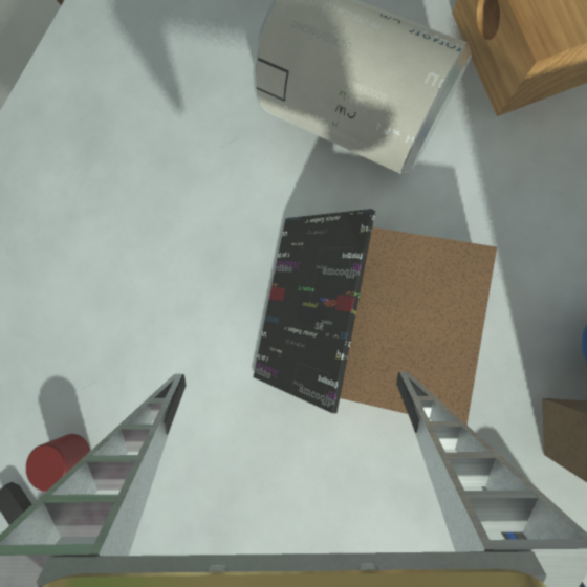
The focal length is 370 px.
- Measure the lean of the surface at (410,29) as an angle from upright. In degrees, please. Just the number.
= 62
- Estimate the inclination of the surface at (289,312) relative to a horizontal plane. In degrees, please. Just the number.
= 40
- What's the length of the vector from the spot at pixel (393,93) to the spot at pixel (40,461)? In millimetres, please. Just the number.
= 315
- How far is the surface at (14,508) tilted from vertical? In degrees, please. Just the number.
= 89
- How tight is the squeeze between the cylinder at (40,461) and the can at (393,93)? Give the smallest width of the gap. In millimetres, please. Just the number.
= 264
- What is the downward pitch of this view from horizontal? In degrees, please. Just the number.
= 81
